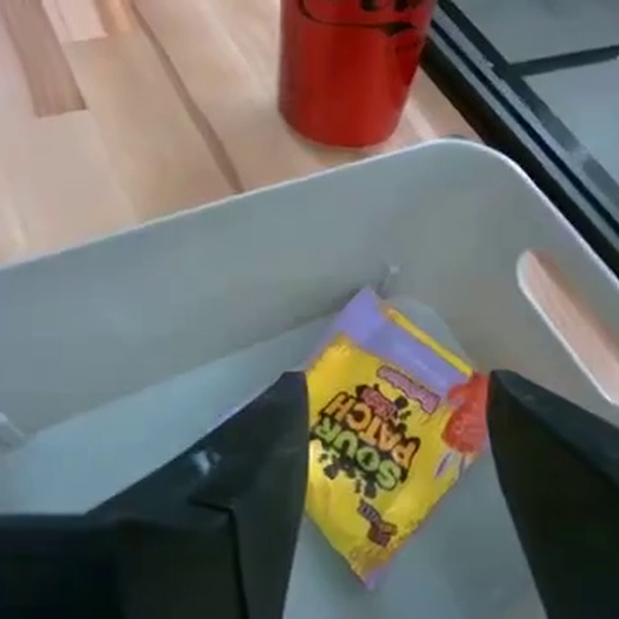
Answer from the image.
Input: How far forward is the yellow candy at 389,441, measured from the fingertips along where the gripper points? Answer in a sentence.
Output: Projected onto the approach axis, the distance from the fingertips to the yellow candy at 389,441 comes to 7.1 cm.
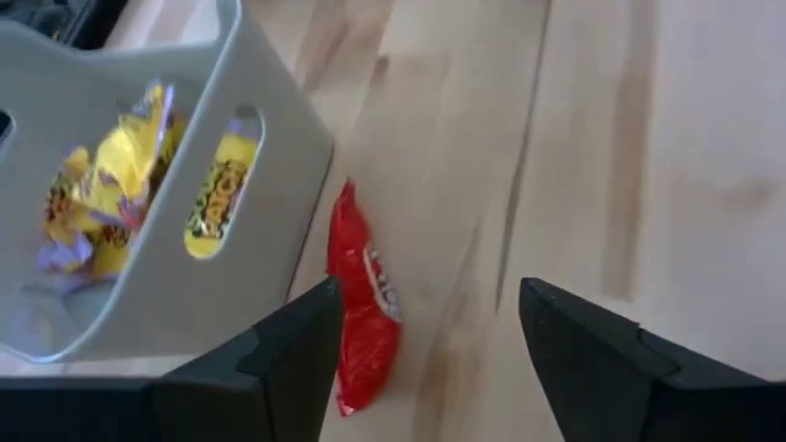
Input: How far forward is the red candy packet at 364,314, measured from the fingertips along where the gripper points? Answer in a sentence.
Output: Projected onto the approach axis, the distance from the fingertips to the red candy packet at 364,314 comes to 3.2 cm.
